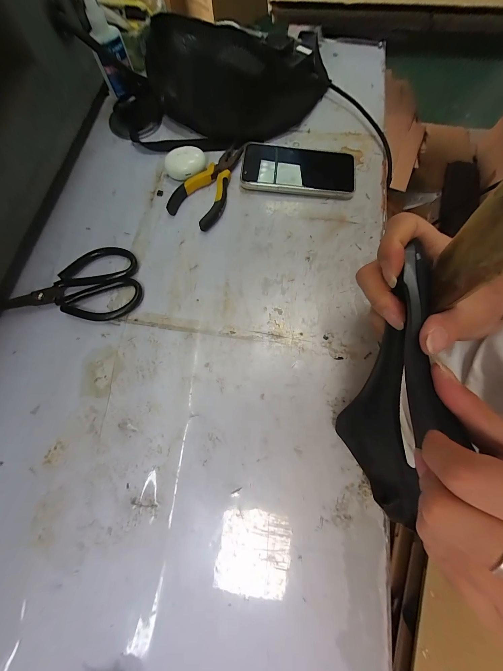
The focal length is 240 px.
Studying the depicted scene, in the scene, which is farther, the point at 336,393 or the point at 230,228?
the point at 230,228

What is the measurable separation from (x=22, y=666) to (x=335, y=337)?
41.2 cm

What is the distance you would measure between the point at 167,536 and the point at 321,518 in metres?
0.151

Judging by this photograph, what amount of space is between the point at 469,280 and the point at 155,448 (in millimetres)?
303

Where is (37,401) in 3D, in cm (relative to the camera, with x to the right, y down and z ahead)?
(-24.0, 7.4, 26.8)

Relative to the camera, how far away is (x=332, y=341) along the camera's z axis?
28.7cm

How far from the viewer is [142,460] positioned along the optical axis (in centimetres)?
25.1

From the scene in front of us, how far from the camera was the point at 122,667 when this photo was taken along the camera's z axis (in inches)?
8.02

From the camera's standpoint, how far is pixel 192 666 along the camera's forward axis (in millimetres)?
203

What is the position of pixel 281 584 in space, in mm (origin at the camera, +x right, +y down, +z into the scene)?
(28, 231, 221)

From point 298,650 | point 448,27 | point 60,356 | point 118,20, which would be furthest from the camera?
point 448,27

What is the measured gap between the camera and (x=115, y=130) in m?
0.387

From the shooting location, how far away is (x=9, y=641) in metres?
0.207

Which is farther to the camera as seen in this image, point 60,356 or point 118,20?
point 118,20

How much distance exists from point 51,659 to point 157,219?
45.8cm

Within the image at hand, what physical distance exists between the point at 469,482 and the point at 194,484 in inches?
8.82

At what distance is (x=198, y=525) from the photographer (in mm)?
233

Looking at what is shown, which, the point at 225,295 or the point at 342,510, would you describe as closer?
the point at 342,510

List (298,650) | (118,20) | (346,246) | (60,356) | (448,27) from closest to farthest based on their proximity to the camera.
(298,650)
(60,356)
(346,246)
(118,20)
(448,27)

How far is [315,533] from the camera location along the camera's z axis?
0.760 ft

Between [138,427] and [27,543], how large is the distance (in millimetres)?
138

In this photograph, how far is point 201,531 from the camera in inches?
9.13

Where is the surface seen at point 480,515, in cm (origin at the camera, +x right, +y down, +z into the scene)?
(10.4, 8.2, 10.8)
